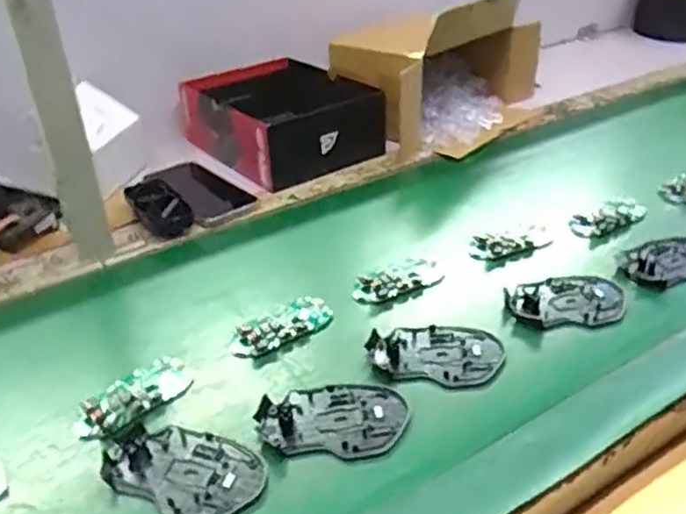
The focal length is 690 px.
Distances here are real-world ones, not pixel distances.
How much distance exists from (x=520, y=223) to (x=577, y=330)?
0.188m

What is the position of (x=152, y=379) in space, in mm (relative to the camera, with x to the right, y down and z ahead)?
(-160, 103, 575)

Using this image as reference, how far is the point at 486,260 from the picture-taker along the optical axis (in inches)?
28.43

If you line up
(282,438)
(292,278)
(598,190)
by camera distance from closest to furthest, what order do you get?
(282,438)
(292,278)
(598,190)

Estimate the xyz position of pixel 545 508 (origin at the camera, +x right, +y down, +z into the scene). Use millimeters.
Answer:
(141, 175, 477)

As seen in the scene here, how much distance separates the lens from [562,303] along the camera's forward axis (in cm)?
64.8

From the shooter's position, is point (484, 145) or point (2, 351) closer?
point (2, 351)

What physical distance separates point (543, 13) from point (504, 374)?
116.7 cm

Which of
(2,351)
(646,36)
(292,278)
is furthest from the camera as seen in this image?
(646,36)

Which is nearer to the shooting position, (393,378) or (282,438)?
(282,438)

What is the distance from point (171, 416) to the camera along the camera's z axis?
1.779ft

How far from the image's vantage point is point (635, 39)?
54.39 inches

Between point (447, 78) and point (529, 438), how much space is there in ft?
2.358

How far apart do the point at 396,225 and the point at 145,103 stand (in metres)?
0.574

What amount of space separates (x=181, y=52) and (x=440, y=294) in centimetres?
77.7

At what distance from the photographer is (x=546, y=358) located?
0.593m

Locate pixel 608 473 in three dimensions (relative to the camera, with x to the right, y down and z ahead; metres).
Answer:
(0.197, 0.160, 0.510)

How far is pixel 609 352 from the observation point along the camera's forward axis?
59.4 cm

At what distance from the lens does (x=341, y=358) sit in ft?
1.955

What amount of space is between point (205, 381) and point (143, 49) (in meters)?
0.748

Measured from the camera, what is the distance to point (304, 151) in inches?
33.45

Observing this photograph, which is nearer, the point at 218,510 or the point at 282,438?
the point at 218,510

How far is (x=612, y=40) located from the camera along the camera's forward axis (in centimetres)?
136.5
